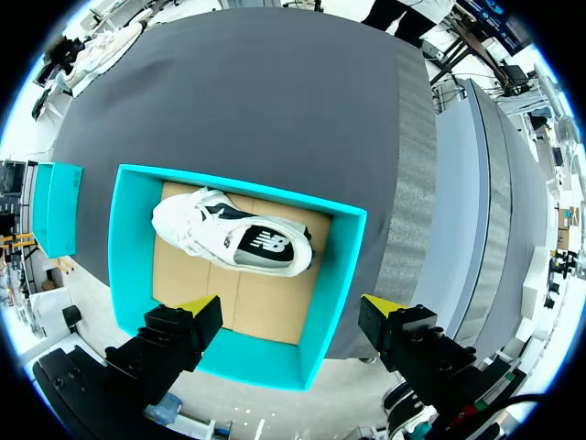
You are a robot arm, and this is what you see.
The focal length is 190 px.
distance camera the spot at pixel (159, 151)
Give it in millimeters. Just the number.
340
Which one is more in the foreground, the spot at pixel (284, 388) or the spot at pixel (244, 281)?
spot at pixel (284, 388)
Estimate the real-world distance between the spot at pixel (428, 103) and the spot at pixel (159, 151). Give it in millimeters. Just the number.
699
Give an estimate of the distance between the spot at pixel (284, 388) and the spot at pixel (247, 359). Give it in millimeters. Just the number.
88
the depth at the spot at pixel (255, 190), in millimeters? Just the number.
214
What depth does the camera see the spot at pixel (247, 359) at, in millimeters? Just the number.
281
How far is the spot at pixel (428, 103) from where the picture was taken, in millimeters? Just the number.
354
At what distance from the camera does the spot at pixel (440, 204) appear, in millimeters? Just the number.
620
